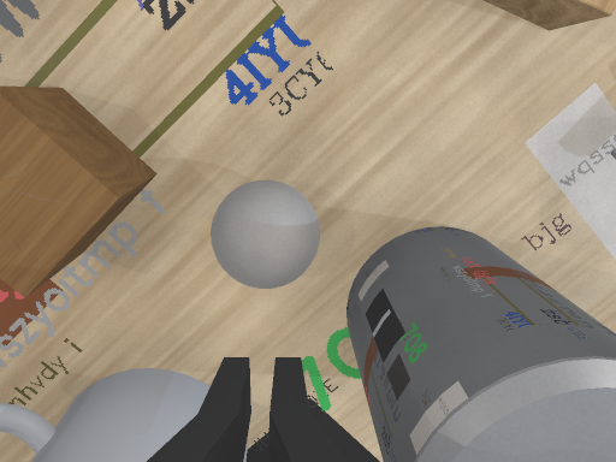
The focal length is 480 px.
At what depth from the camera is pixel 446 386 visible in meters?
0.108

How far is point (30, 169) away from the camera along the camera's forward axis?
0.142m

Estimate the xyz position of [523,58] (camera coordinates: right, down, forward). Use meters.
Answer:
(0.082, -0.066, 0.183)

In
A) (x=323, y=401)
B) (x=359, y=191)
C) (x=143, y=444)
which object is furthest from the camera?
(x=323, y=401)

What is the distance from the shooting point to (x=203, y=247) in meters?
0.198

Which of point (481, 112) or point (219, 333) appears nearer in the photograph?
point (481, 112)

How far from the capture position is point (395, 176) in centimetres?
19.4

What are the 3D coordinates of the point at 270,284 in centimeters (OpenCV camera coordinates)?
(-1.3, 1.9, 16.8)

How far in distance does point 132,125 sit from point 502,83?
0.143 metres

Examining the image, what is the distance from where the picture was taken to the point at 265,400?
0.219m

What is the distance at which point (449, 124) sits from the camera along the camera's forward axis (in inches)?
7.44

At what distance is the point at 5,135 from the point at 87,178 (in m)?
0.025

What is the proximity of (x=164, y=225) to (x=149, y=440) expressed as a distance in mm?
81

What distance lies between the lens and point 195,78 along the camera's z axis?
0.591 feet

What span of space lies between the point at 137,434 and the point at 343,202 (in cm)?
11.6

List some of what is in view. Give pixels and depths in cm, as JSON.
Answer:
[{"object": "ball", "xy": [265, 234], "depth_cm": 15.7}, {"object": "can", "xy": [478, 356], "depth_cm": 10.9}, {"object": "block", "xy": [57, 183], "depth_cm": 14.3}]

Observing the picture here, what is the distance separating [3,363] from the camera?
209 mm

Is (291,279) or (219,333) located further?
(219,333)
